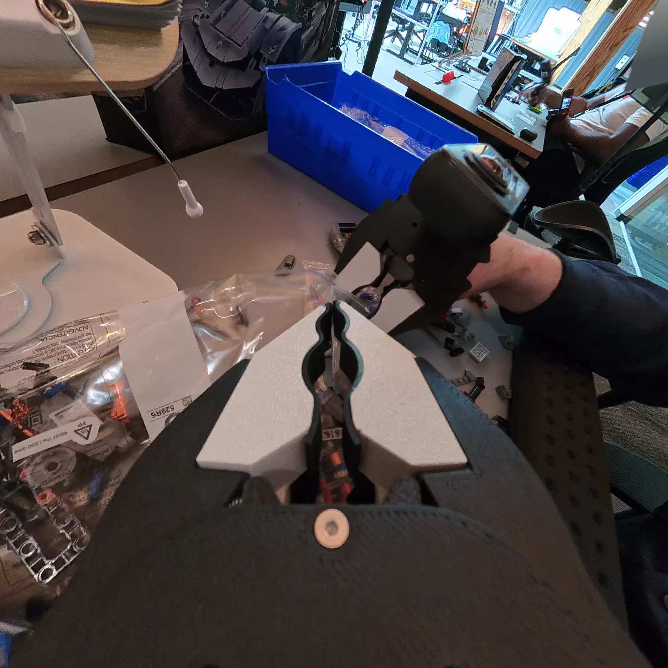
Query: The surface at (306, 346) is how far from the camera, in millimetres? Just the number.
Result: 101
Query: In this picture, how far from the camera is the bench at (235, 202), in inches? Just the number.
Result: 14.2
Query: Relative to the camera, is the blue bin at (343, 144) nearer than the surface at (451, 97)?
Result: Yes
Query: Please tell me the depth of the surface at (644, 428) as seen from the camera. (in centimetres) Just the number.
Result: 143.6
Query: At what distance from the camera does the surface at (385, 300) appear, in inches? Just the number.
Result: 8.7
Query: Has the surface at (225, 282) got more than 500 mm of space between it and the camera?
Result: No
